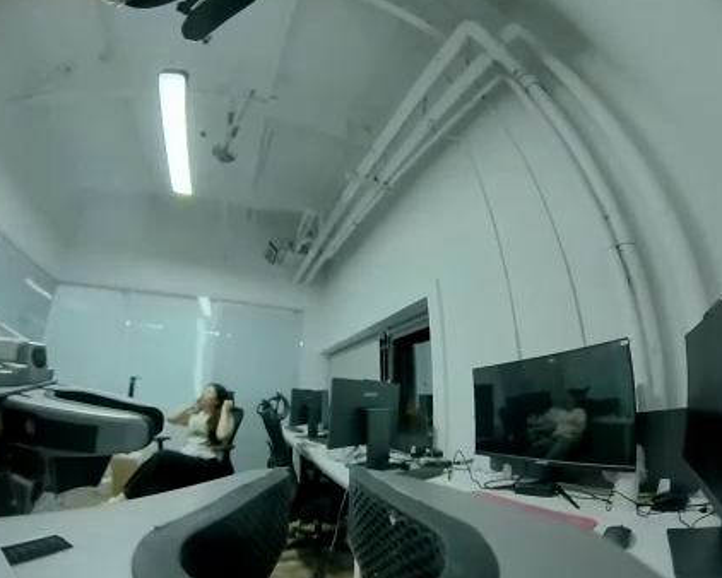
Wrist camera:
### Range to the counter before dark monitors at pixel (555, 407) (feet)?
2.3

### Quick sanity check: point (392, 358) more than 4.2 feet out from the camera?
yep

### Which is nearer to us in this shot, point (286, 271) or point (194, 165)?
point (194, 165)

